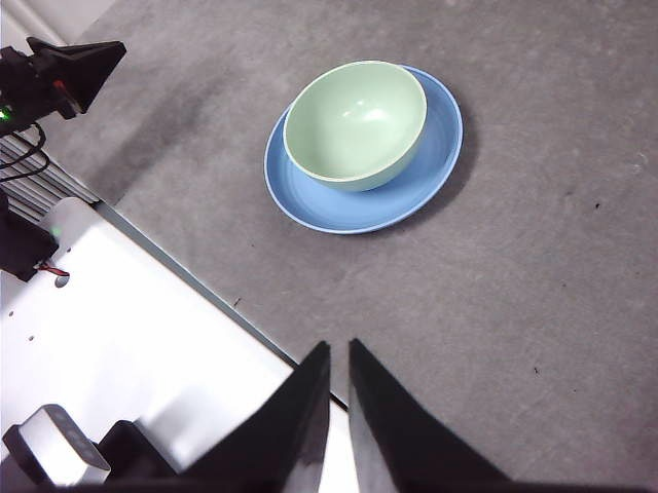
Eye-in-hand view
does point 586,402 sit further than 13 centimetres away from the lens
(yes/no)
yes
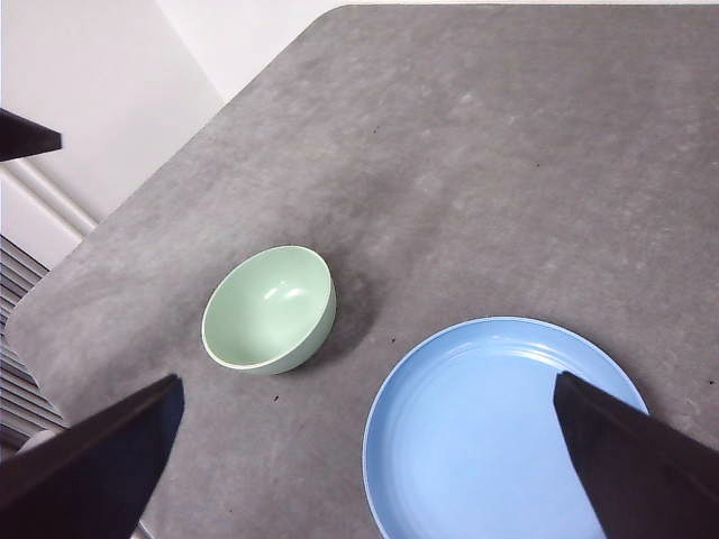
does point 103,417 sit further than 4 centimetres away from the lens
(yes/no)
yes
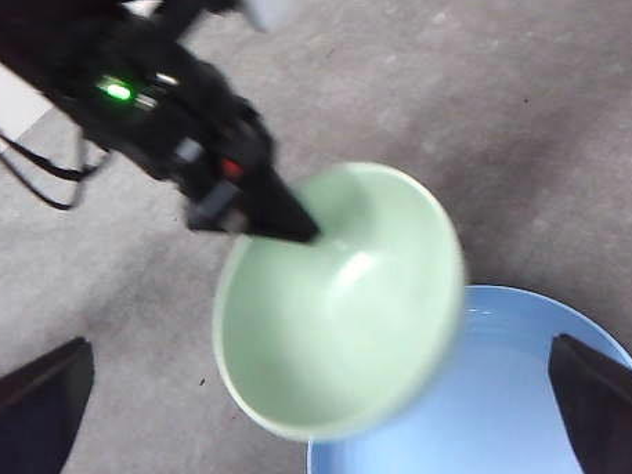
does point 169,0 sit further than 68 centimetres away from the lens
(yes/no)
no
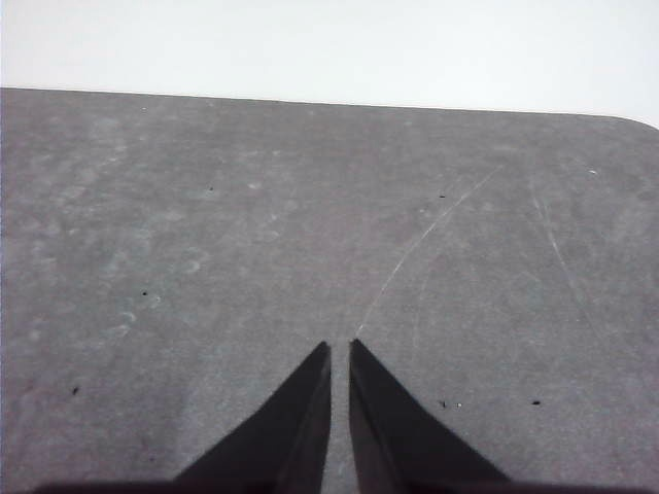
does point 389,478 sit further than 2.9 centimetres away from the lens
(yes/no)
yes
